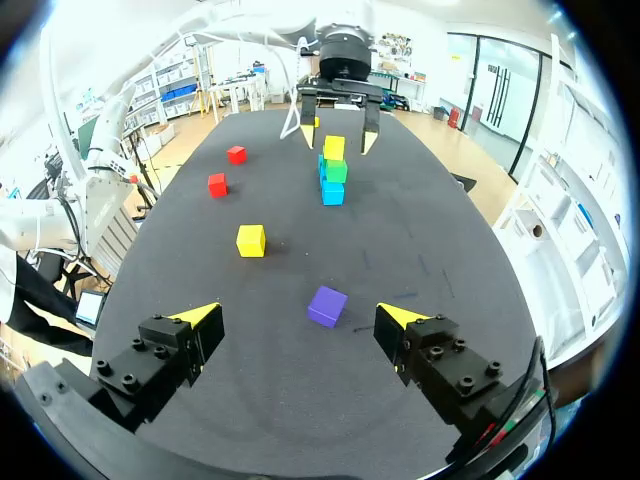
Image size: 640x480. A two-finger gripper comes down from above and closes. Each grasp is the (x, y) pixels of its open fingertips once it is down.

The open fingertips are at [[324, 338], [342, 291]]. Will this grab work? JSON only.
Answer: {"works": true}

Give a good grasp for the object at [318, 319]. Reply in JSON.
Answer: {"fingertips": [[305, 301], [349, 320]]}

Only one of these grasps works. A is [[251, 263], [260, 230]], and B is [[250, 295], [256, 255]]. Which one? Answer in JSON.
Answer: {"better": "A", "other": "finger_hits_object"}

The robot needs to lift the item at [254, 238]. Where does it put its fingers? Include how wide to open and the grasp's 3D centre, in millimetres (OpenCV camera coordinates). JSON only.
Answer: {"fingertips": [[234, 245], [272, 245]], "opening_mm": 52, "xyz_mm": [-71, 16, 272]}

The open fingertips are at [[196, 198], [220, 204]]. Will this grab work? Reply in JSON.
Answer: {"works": false, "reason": "misses"}

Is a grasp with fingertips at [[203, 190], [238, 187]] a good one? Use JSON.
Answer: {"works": true}

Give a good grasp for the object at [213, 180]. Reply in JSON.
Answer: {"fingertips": [[207, 191], [233, 186]]}

